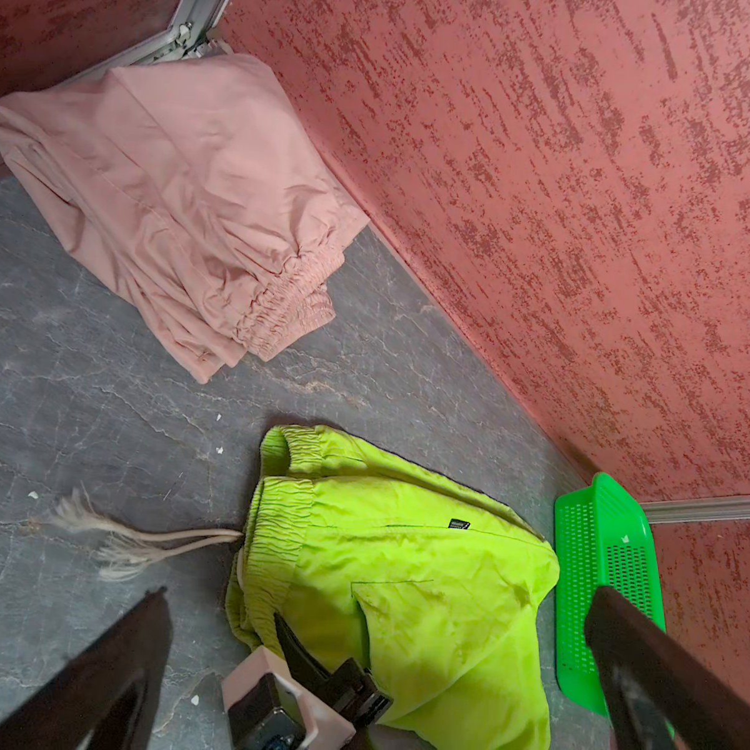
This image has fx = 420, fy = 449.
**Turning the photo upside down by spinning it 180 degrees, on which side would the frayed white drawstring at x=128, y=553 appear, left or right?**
Right

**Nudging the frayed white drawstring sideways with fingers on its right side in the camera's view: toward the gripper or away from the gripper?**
Away from the gripper

